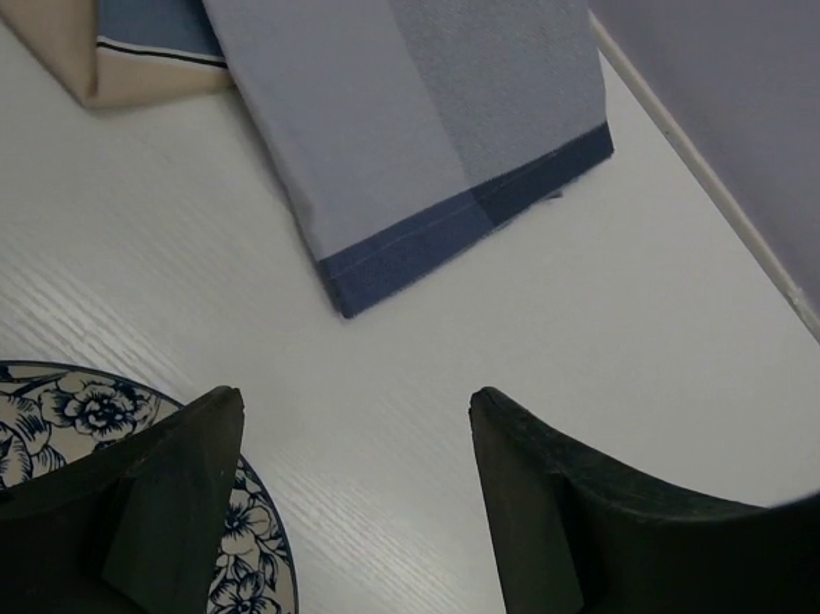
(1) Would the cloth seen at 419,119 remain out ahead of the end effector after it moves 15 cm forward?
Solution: Yes
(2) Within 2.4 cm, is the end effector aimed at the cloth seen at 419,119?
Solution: No
